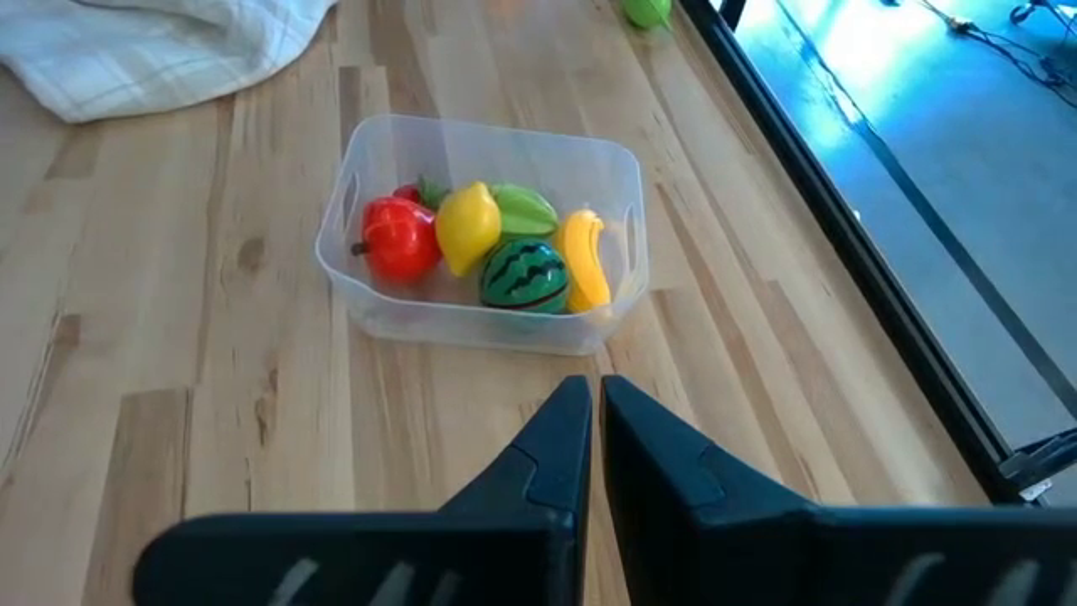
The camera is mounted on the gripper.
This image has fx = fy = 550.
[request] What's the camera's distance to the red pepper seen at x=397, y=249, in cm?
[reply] 37.2 cm.
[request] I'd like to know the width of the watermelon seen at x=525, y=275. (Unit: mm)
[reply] 56 mm.
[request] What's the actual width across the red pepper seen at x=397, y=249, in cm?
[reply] 5.5 cm.
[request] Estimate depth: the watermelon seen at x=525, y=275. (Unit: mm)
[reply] 353 mm.
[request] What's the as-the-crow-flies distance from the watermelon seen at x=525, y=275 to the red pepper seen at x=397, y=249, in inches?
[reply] 3.6 in.
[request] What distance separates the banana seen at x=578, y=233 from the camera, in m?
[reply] 0.399 m.
